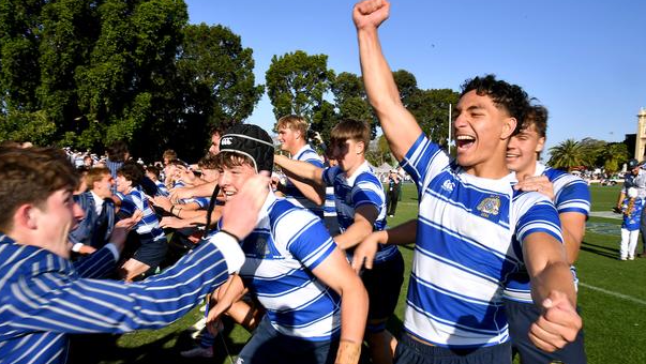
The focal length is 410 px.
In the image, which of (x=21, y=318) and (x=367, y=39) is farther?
(x=367, y=39)

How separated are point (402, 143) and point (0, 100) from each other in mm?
24620

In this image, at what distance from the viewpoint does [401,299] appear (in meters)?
6.65

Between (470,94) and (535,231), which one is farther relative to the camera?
(470,94)

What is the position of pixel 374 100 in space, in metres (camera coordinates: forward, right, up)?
(2.33, 0.29, 0.46)

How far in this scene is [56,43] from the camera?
20.5m

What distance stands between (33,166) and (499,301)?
2104 millimetres

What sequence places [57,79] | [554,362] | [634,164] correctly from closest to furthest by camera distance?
[554,362]
[634,164]
[57,79]

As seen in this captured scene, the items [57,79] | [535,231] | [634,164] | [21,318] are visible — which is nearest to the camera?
[21,318]

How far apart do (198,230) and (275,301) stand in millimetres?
4709

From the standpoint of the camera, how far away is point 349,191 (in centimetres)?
402

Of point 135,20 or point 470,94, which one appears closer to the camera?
point 470,94

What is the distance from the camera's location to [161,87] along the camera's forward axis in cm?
2795

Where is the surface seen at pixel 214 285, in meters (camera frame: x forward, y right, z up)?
(1.61, -0.42, -0.40)

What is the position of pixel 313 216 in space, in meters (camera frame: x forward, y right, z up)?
(2.23, -0.05, -0.19)

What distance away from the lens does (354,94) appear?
54.2m

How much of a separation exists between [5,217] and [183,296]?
2.57 ft

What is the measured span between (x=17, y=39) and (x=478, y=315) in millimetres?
24650

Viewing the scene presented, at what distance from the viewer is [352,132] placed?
4.23 m

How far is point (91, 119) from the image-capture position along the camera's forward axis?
22074 millimetres

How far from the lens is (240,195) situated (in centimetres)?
165

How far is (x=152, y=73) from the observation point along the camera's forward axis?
85.2 feet

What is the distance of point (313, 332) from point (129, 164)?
5.10 meters
